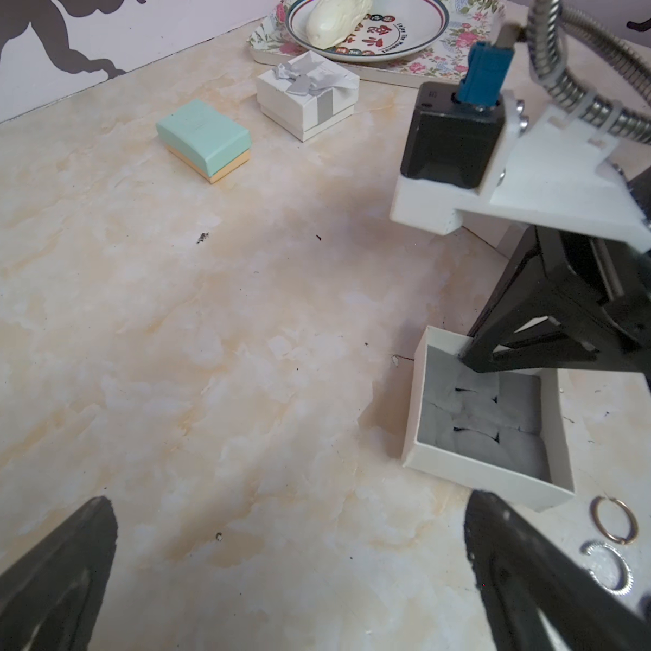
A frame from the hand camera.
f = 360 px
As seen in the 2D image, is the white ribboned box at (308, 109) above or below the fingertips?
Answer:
above
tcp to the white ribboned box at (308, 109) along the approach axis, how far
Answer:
approx. 13.0 inches
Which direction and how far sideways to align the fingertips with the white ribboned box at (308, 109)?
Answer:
right by 0.8 inches
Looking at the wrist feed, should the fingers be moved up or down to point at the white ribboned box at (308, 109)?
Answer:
up
